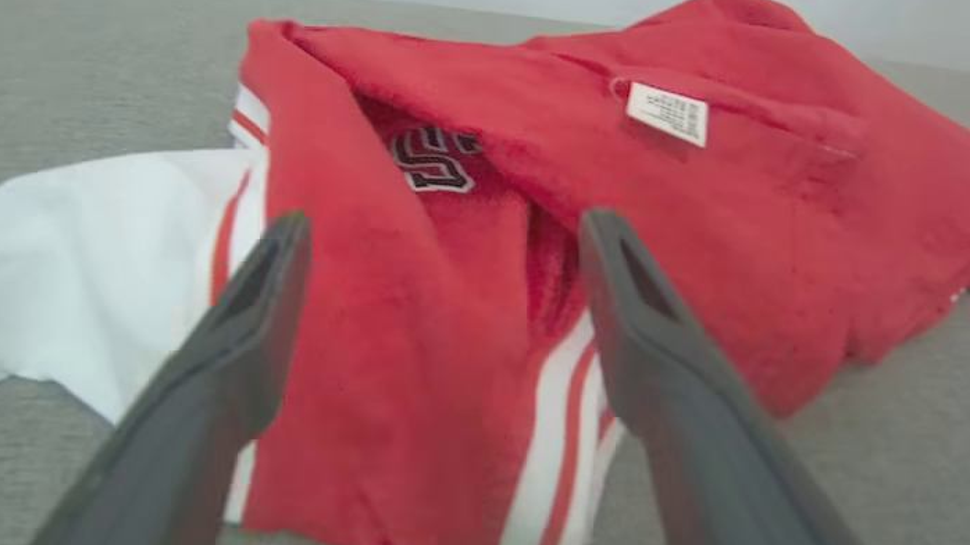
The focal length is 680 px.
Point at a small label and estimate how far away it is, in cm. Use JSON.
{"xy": [669, 111], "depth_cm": 22.4}
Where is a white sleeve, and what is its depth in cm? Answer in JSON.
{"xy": [57, 296], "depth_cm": 16.5}
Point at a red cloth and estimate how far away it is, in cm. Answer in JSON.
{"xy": [848, 209], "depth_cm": 22.9}
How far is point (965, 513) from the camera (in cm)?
19.6
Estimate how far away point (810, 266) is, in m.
0.204
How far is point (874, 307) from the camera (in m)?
0.214
